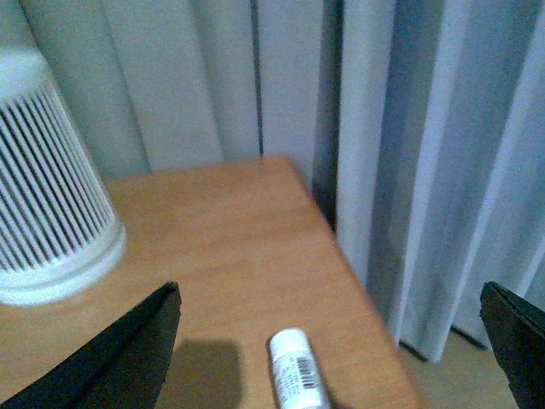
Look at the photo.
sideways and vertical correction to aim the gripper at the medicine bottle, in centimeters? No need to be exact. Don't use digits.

one centimetre left, fourteen centimetres down

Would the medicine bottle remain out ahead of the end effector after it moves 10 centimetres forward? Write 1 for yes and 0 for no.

0

